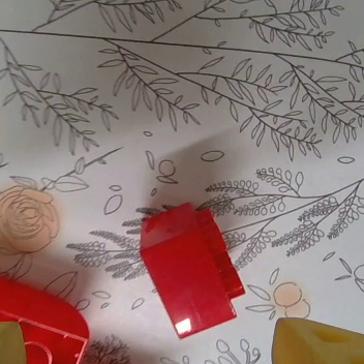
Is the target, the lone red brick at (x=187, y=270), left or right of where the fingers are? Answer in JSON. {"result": "right"}
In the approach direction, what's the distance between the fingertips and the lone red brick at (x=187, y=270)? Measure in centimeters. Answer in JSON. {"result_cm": 3.3}
